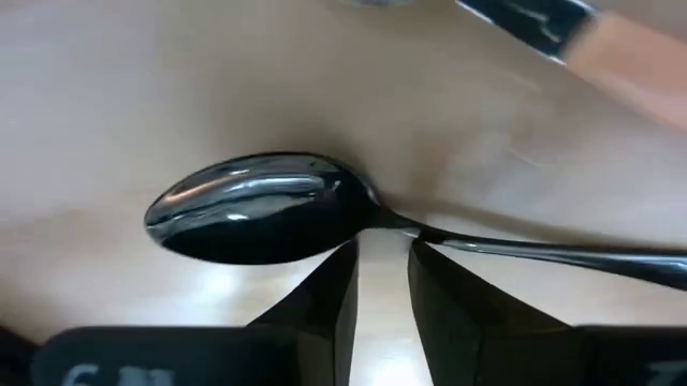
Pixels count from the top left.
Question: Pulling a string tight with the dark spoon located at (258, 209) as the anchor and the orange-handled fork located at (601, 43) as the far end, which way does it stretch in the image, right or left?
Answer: right

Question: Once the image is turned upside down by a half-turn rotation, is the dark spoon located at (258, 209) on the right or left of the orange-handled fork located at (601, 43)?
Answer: right

